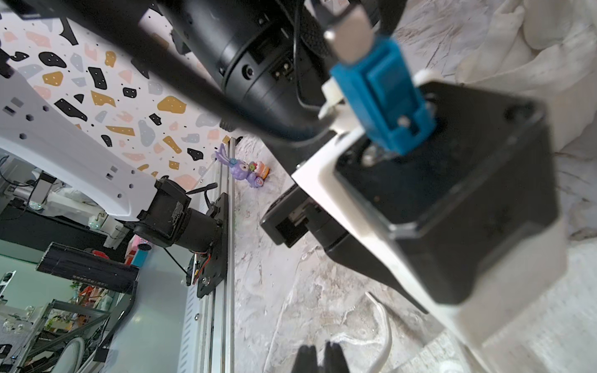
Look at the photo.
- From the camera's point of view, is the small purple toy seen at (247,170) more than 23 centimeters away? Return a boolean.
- true
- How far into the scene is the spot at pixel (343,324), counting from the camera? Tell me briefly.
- Close to 24.0 centimeters.
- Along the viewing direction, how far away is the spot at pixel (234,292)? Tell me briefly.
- Approximately 40.2 centimeters.
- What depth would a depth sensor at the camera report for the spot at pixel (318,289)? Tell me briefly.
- 28.2 centimeters, roughly.
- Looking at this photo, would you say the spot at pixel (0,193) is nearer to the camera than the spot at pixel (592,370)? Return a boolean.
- false
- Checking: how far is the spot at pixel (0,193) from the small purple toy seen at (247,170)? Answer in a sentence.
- I'd say 80.8 centimeters.
